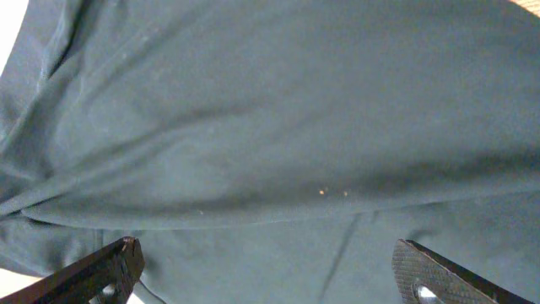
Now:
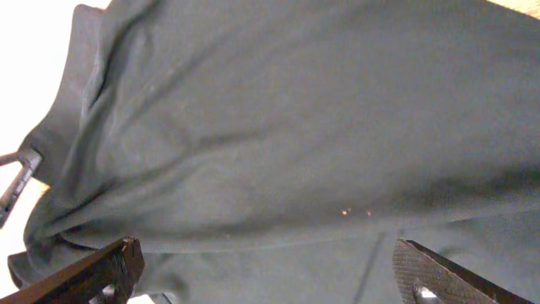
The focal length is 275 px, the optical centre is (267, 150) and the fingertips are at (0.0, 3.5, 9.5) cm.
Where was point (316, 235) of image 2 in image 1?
[292, 215]
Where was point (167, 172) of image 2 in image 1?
[139, 146]
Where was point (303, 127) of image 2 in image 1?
[284, 105]
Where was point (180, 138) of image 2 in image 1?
[154, 111]
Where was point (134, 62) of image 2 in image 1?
[105, 24]
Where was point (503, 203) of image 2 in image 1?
[475, 187]
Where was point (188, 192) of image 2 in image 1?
[161, 168]
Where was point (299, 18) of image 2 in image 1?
out of view
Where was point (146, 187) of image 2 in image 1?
[115, 162]
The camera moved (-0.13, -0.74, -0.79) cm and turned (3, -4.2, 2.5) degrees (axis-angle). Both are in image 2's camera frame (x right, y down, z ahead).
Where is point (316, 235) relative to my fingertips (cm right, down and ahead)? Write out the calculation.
Same point in image 1: (292, 215)
Lens distortion: small
Without the rotation = (292, 215) rotated by (-3, 4.2, -2.5) degrees = (316, 230)
Shift in y = 230 - 235 = -5 px, too small to triangulate
Estimated depth ≈ 24.0 cm
Right of the camera = (x - centre x) * depth / focal length = (316 - 267) * 24.0 / 275 = 4.3 cm
Down from the camera = (y - centre y) * depth / focal length = (235 - 150) * 24.0 / 275 = 7.4 cm
From the fingertips = (right, down, depth) - fingertips = (4.3, 7.4, 24.0) - (0.0, 3.5, 9.5) = (4.3, 3.9, 14.5) cm
Between the fingers? no
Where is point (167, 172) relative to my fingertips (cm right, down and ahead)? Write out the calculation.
Same point in image 1: (139, 146)
Lens distortion: small
Without the rotation = (139, 146) rotated by (-3, 4.2, -2.5) degrees = (163, 165)
Shift in y = 165 - 172 = -7 px, too small to triangulate
Estimated depth ≈ 27.4 cm
Right of the camera = (x - centre x) * depth / focal length = (167 - 267) * 27.4 / 275 = -10.0 cm
Down from the camera = (y - centre y) * depth / focal length = (172 - 150) * 27.4 / 275 = 2.2 cm
From the fingertips = (right, down, depth) - fingertips = (-10.0, 2.2, 27.4) - (0.0, 3.5, 9.5) = (-10.0, -1.3, 17.9) cm
Between the fingers? no
